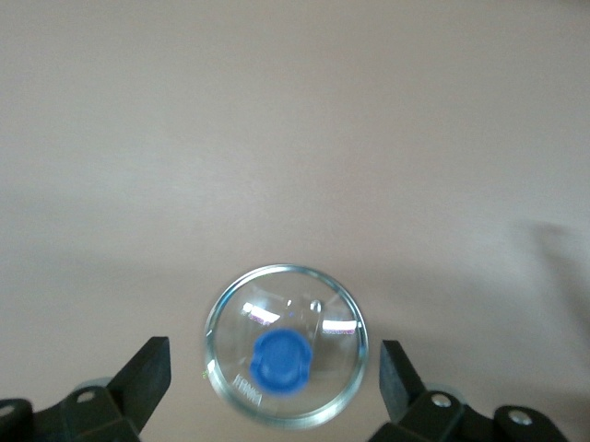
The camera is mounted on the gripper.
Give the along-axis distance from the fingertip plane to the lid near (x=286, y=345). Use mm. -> The fingertips would draw even with the lid near (x=286, y=345) after a forward move of 160 mm.
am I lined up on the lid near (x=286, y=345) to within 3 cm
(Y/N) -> N
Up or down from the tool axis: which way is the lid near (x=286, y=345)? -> To aim directly at the lid near (x=286, y=345), the end effector must shift, in its own frame, down.
